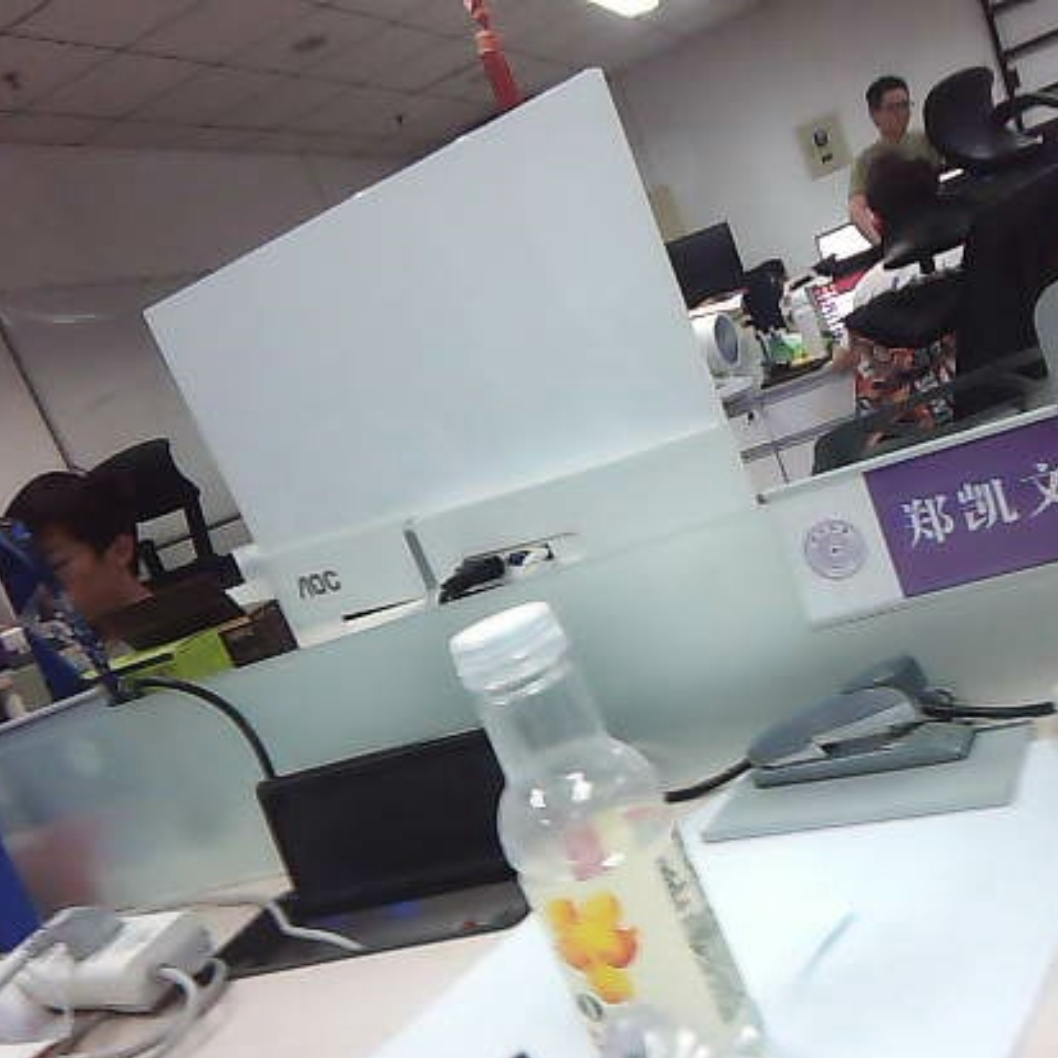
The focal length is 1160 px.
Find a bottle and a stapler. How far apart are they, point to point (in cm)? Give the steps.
Bottle: pixel (585, 826), depth ~ 41.5 cm
Stapler: pixel (869, 728), depth ~ 66.8 cm
Gap across the image ~ 14.2 cm
Depth gap = 66.8 - 41.5 = 25.3 cm
Straight-line distance = sqrt(gap across the image**2 + depth gap**2) = sqrt(14.2**2 + 25.3**2) = 29.0 cm
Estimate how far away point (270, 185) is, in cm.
593.3
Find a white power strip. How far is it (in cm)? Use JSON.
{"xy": [113, 979], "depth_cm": 71.4}
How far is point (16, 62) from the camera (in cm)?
414.5
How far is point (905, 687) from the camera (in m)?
0.65
